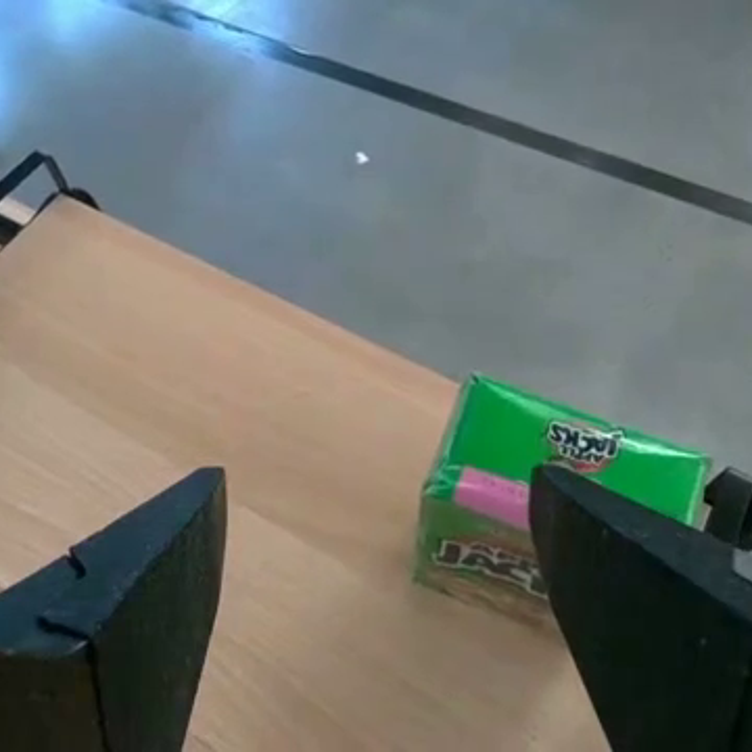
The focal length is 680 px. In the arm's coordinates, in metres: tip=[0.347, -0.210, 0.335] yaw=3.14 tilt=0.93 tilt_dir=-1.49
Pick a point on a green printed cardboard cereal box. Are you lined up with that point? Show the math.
Green printed cardboard cereal box: at (514, 431)
Where the gripper would land if lowered straight down: (399, 678)
Error right in the image ≈ 0.037 m
Error up in the image ≈ 0.047 m
Image right, in the arm's axes = (cos(yaw), sin(yaw)) = (cos(3.14), sin(3.14)) = (-1.000, 0.002)
Image up, in the arm's axes = (-sin(yaw), cos(yaw)) = (-0.002, -1.000)
Move = error right × image right + error up × image up = 0.037 × (-1.000, 0.002) + 0.047 × (-0.002, -1.000) = (-0.037, -0.047) m
New position = tip + move = (0.347, -0.210) + (-0.037, -0.047) = (0.310, -0.257) m
Distance to move = √((-0.037)² + (-0.047)²) = 0.060 m
Lined up (within 0.02 m)? 0.060 ≥ 0.02, so no
